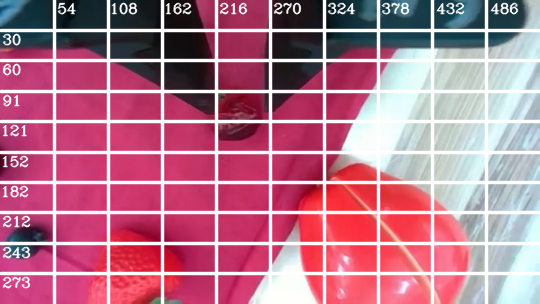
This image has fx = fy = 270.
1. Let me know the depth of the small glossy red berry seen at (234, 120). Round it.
roughly 12cm
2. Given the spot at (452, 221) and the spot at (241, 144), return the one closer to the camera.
the spot at (452, 221)
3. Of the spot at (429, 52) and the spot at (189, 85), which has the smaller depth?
the spot at (189, 85)
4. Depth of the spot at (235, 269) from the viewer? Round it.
roughly 14cm
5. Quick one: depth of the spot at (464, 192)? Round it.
roughly 13cm
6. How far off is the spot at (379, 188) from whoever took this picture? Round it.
roughly 10cm
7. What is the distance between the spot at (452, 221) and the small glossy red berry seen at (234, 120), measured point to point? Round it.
roughly 9cm
